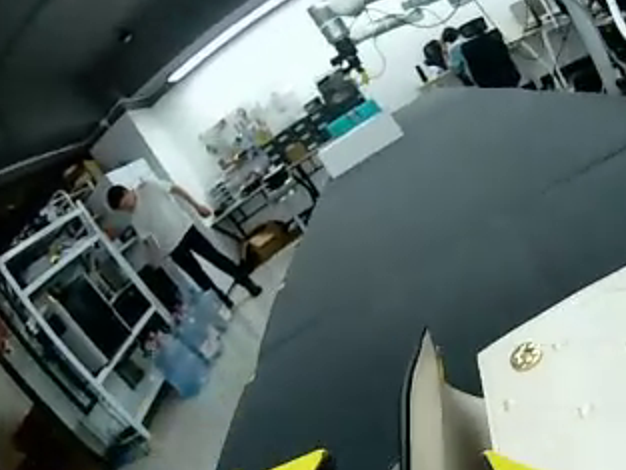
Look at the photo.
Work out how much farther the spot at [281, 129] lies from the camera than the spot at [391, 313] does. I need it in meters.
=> 5.48 m
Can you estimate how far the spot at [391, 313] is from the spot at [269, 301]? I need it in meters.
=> 3.66 m
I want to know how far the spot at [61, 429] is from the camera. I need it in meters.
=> 2.74 m
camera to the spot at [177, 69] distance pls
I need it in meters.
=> 5.69 m
